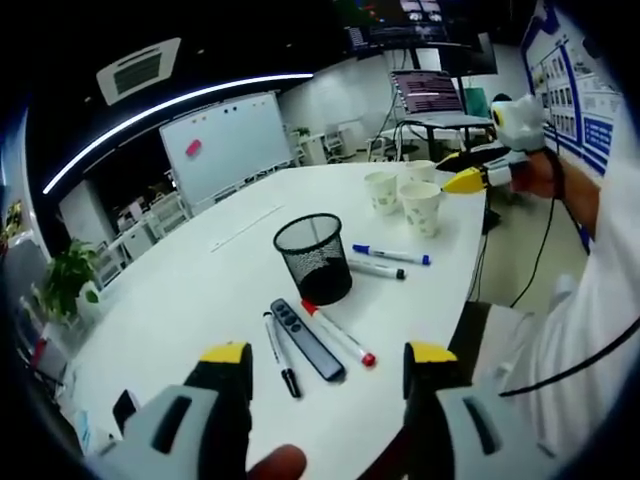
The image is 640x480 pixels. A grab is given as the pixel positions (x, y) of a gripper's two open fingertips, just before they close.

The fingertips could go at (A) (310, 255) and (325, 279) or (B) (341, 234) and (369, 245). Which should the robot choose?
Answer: A

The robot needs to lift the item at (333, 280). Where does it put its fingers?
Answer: [[281, 273], [352, 250]]

